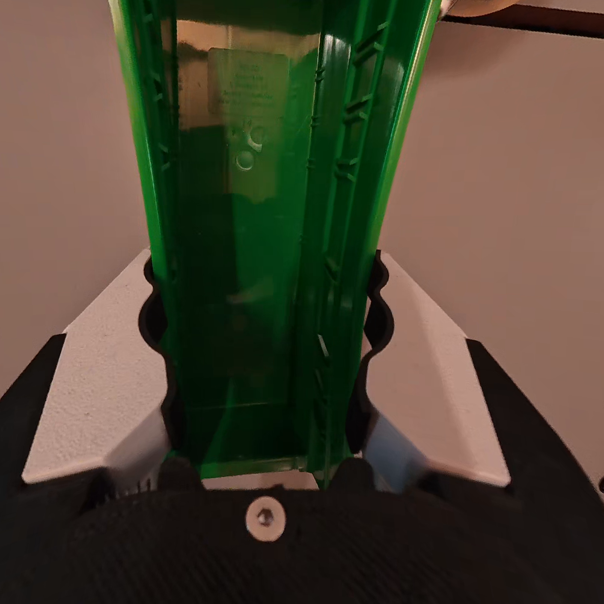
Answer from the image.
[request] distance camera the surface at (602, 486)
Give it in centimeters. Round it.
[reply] Approximately 54 cm
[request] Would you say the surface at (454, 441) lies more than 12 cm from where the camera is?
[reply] No
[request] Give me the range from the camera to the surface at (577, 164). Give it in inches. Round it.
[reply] Approximately 16 in
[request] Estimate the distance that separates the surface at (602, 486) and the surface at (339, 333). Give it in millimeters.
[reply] Approximately 583 mm
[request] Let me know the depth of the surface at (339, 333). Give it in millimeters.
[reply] Approximately 166 mm
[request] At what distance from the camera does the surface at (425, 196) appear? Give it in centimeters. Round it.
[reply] Approximately 39 cm
